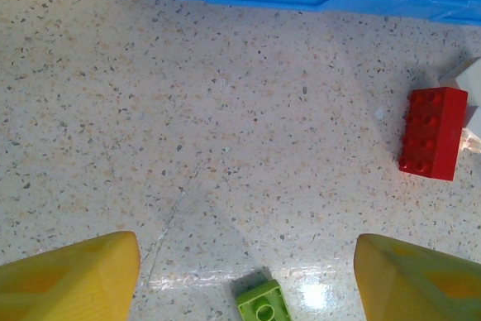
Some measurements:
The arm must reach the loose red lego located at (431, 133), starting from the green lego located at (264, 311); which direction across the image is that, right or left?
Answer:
Right
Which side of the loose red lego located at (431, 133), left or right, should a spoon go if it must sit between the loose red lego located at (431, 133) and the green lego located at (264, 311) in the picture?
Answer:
Left
